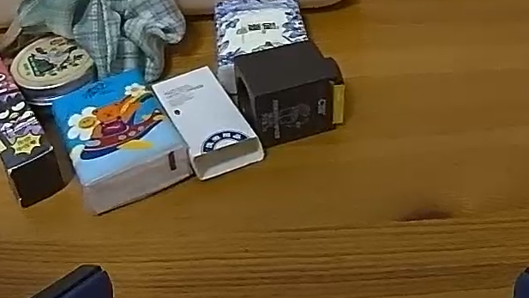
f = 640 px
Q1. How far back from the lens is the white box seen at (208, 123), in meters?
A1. 0.284 meters

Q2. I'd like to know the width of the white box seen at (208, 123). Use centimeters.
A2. 2.9 centimeters

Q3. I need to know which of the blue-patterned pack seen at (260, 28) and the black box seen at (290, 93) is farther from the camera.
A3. the blue-patterned pack

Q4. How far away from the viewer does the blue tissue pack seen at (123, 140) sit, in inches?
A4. 10.4 inches

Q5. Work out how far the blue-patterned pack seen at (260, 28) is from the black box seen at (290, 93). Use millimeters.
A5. 63 millimeters

